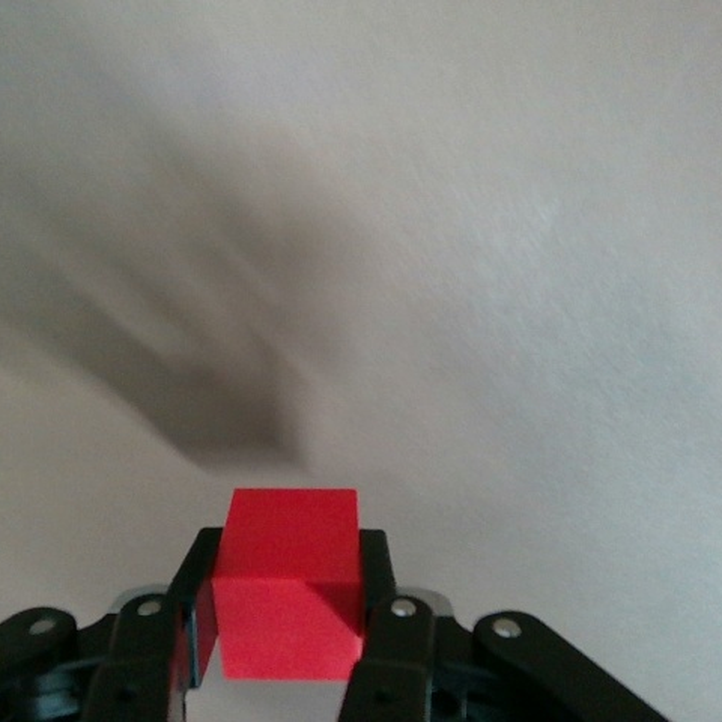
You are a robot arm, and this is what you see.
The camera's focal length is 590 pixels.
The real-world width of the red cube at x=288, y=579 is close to 3.3 cm.
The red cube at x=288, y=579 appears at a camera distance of 13.2 cm.
